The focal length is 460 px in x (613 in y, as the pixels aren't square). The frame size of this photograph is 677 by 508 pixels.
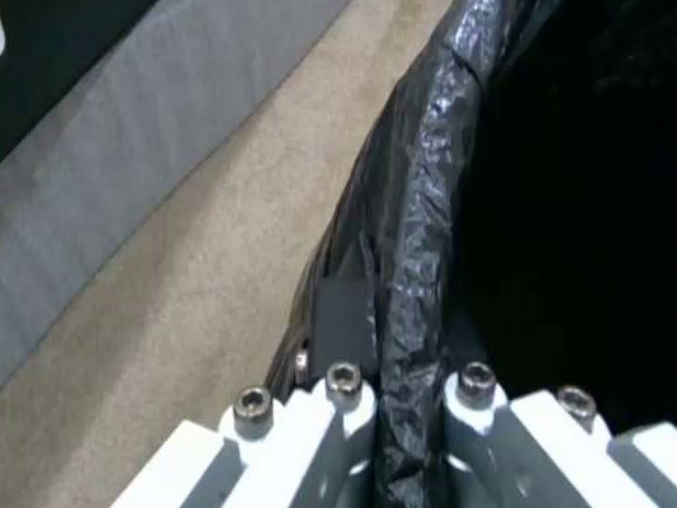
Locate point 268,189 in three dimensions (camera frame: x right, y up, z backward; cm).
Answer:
(-9.4, 6.5, -61.1)

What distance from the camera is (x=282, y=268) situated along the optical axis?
54.9 centimetres

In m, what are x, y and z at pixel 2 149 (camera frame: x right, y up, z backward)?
(-0.265, 0.062, -0.357)

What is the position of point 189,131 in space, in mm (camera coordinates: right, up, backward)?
(-189, 116, -577)

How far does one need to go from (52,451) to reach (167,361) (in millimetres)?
122

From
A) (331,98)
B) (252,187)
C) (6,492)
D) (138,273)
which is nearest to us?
(6,492)

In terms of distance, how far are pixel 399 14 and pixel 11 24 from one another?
25.48 inches

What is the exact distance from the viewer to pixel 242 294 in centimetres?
52.9

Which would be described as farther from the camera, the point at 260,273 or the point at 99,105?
the point at 260,273

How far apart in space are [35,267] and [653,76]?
51.1 centimetres

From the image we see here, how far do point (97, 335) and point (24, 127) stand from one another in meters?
0.19

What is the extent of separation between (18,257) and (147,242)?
14.8 cm

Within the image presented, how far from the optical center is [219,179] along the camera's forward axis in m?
0.61

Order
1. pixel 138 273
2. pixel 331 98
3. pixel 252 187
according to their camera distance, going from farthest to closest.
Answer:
pixel 331 98 → pixel 252 187 → pixel 138 273

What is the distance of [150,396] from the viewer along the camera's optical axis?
0.47 m

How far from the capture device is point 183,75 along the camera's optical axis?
0.54 metres

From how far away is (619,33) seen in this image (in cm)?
15.9

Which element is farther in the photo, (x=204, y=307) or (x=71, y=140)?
(x=204, y=307)

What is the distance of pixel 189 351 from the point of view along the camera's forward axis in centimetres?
49.1

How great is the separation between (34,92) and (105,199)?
14.8 cm

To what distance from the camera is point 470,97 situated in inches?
4.40

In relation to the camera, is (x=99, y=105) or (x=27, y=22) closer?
(x=27, y=22)

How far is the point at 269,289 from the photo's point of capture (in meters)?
0.53
